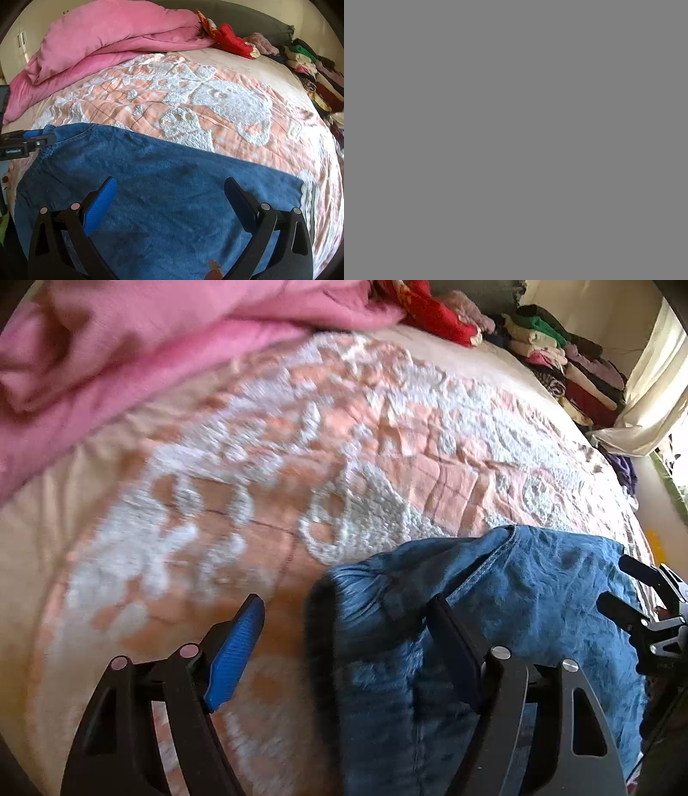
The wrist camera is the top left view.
From where the picture was taken, the pink duvet @ (107, 36) is about 11 inches away.
Depth comparison of the spot at pixel (115, 104) and the spot at pixel (121, 55): the farther is the spot at pixel (121, 55).
As for the spot at pixel (255, 135) and the spot at pixel (114, 204), the farther away is the spot at pixel (255, 135).
Between the spot at pixel (200, 129) and the spot at pixel (158, 249), the nearer to the camera turns out to be the spot at pixel (158, 249).
In the real scene, the pink duvet @ (107, 36) and the spot at pixel (114, 204) are separated by 17 inches, point to point.
The estimated depth of the spot at pixel (178, 225) from the camera is 5 inches.
